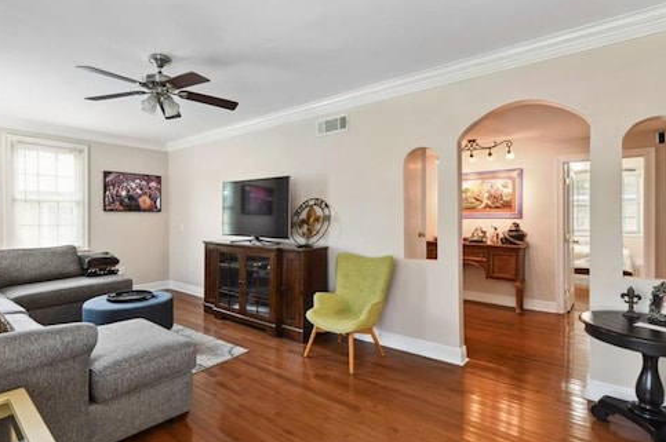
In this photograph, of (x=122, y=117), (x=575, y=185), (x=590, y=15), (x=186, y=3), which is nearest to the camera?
(x=186, y=3)

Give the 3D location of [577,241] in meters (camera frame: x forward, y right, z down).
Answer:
(6.88, 4.22, 0.36)

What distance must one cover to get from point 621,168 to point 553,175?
2.64m

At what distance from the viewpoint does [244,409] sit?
2.40 metres

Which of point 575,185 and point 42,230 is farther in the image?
point 575,185

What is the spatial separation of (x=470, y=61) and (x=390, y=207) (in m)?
1.43

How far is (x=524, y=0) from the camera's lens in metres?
2.35

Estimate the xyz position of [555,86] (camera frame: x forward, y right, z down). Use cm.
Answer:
(294, 165, -102)

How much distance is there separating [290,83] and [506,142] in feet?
11.2

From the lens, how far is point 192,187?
5777 mm

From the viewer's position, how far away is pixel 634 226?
23.0ft

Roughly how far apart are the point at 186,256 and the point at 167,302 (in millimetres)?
2791

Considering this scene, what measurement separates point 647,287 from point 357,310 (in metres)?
2.10

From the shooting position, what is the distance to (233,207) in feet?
15.3

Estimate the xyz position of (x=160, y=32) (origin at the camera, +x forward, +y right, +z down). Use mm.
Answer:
(2416, -1222, -1329)

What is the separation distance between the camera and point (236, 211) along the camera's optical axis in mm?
4647

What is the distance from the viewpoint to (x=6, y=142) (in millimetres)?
4311

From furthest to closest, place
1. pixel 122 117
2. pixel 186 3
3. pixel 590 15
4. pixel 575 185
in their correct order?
pixel 575 185
pixel 122 117
pixel 590 15
pixel 186 3

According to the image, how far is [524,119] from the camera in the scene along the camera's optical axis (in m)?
4.28

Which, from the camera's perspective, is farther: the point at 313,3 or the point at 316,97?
the point at 316,97

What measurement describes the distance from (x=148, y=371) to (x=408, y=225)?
2.65m

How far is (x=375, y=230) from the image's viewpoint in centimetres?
381

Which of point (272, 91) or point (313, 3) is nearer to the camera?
point (313, 3)
